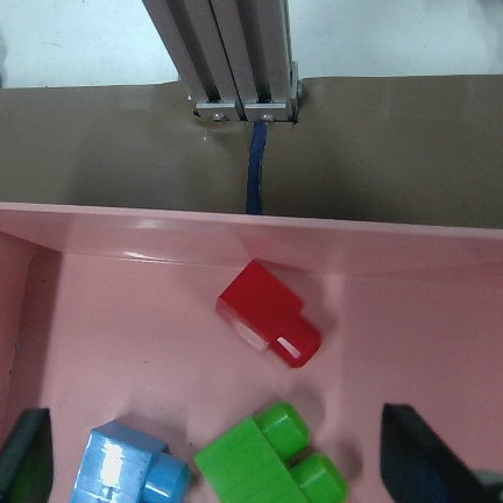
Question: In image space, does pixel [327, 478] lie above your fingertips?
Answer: No

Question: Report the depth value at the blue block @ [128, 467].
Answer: 29.7 cm

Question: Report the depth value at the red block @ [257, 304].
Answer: 30.3 cm

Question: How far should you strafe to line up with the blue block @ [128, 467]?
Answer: Left by 3.7 cm

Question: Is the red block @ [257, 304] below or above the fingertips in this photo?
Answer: Above

